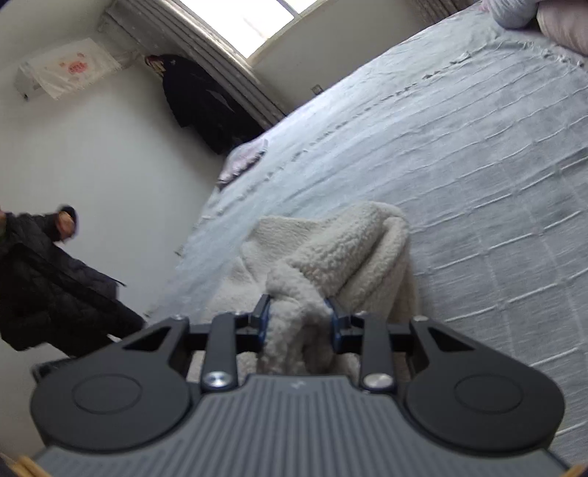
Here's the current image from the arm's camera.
Q: Tell me how far into the scene pixel <302, 204> sits, measured from the camera.
a) 629 mm
b) 393 mm
A: a
Q: From the camera, how far is pixel <136, 257>?
a) 2233 mm
b) 1491 mm
A: b
Q: please estimate depth for pixel <339, 137>
a) 1227 mm
b) 2058 mm
c) 437 mm
d) 732 mm
A: d
